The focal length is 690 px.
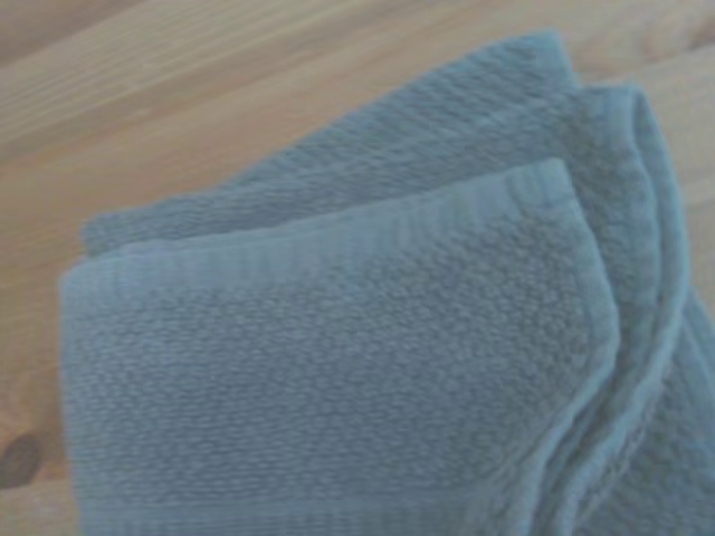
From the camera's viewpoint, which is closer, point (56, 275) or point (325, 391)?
point (325, 391)

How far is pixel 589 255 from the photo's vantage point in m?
0.21

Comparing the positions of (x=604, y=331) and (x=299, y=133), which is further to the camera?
(x=299, y=133)

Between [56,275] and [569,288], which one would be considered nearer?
[569,288]

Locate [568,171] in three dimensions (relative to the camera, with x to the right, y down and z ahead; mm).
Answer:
(66, -31, 214)

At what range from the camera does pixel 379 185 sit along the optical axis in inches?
9.30

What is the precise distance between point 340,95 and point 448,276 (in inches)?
3.52

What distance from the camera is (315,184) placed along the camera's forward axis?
9.59 inches

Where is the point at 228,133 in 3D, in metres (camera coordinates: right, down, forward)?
(-0.051, -0.056, 0.276)

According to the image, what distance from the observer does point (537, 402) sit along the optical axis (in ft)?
0.66

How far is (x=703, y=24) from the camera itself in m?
0.22

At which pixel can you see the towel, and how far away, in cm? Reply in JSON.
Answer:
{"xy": [335, 369], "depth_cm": 21.4}

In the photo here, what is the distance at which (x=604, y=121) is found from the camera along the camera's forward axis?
212 mm

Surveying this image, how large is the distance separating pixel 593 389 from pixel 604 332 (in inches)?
0.66

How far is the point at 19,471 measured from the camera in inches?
10.84

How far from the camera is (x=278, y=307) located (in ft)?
0.73

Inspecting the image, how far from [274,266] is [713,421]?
0.460ft

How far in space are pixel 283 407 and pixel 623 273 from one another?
0.11m
